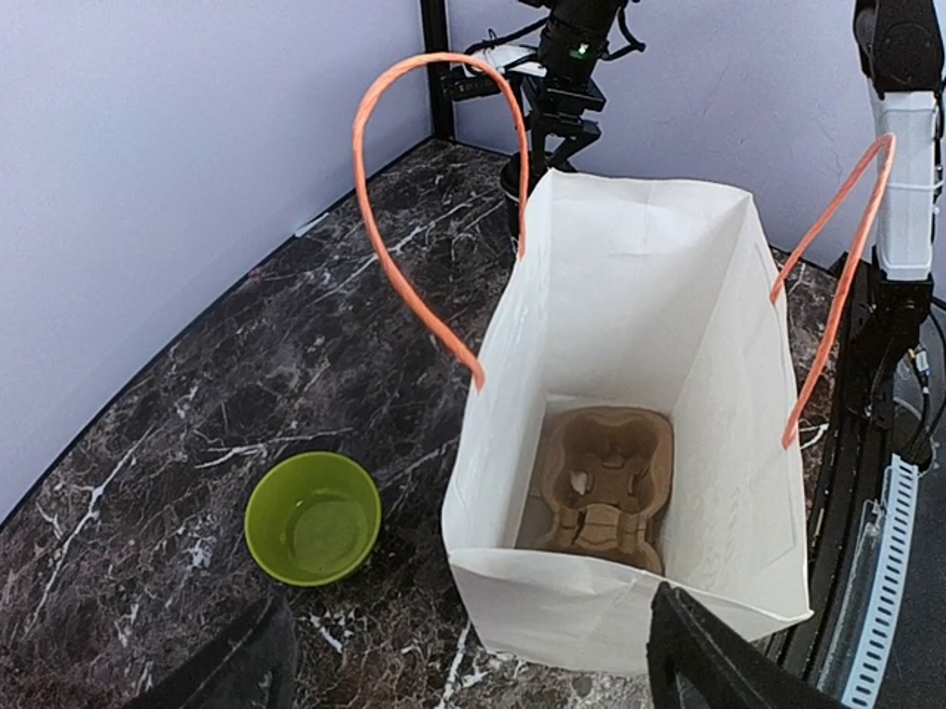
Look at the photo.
Turn this photo upside down. Is the gripper then to the right or left of the brown cardboard insert?
right
If you guide a person facing the camera toward the lime bowl @ [314, 510] by clock directions, with 12 straight ahead, is it closer to 3 o'clock or 9 o'clock?
3 o'clock
